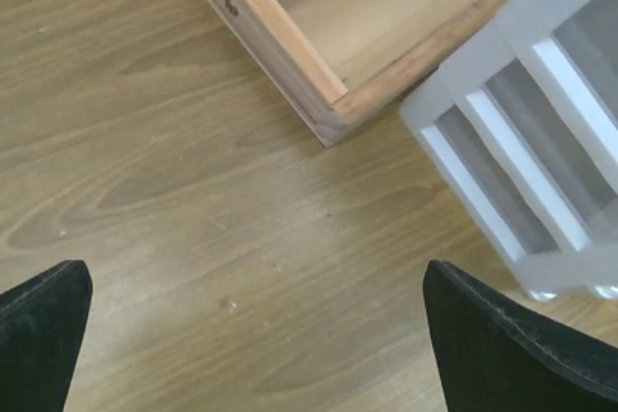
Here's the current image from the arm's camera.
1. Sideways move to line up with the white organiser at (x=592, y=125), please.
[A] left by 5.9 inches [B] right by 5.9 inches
B
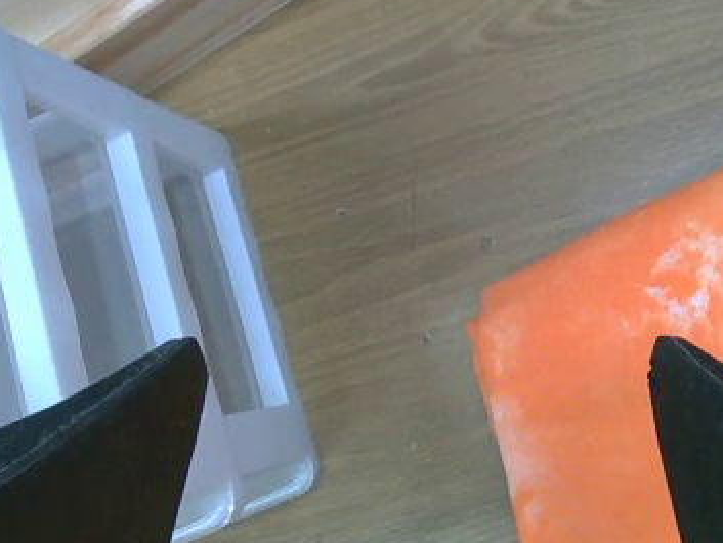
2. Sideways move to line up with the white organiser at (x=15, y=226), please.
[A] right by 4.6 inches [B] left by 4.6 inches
B
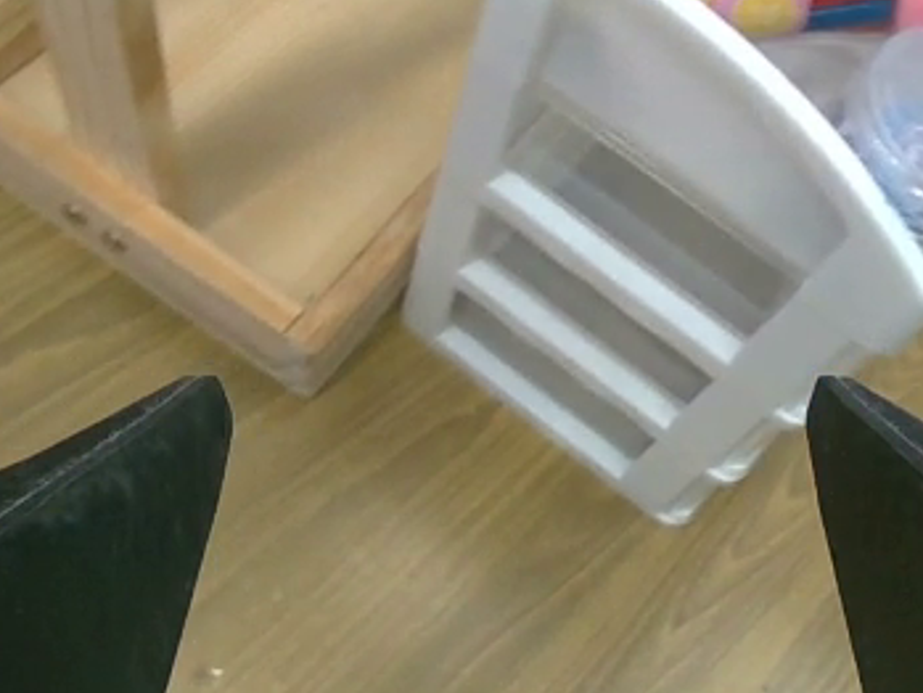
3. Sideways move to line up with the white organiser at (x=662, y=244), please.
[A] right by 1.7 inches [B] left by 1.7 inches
A
